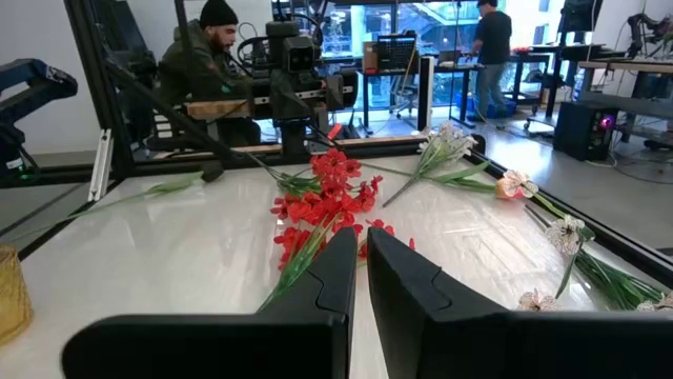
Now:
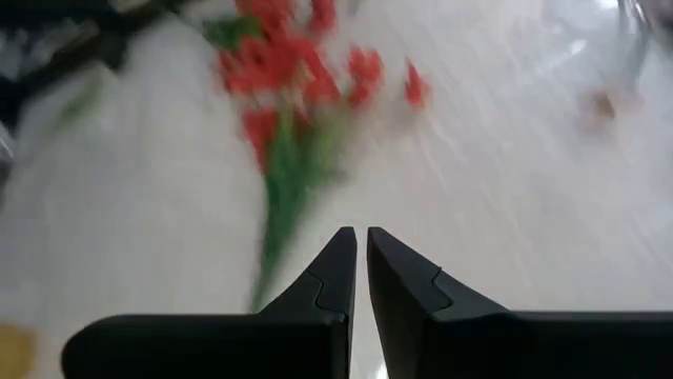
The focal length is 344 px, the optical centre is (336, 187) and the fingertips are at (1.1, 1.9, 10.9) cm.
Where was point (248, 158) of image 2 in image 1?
[276, 257]
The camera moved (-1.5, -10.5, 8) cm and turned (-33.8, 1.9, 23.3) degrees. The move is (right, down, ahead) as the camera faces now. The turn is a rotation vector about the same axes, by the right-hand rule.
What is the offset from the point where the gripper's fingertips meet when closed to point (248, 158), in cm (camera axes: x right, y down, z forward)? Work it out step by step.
Match in image 1: (276, 257)
Lens distortion: small
With the camera's turn undone = (276, 257) rotated by (33.8, -1.9, -23.3) degrees = (253, 74)
Parallax in y = 74 − 158 = -84 px
Pixels from centre = 74 − 187 = -113 px
Depth = (focal length × move down − pixels from centre × move ahead) ÷ parallax = (344 × (-10.5) − (-113) × 8) ÷ (-84) = (-3612 − (-904)) ÷ (-84) = -2708 ÷ (-84) = 32.2 cm
Right of the camera = (x − centre x) × depth ÷ focal length = (248 − 336) × 32.2 ÷ 344 = -8.2 cm
Down from the camera = (y − centre y) × depth ÷ focal length = (158 − 187) × 32.2 ÷ 344 = -2.7 cm
Offset = (right, down, depth) − fingertips = (-8.2, -2.7, 32.2) − (1.1, 1.9, 10.9) = (-9.3, -4.6, 21.3) cm
Between the fingers? no
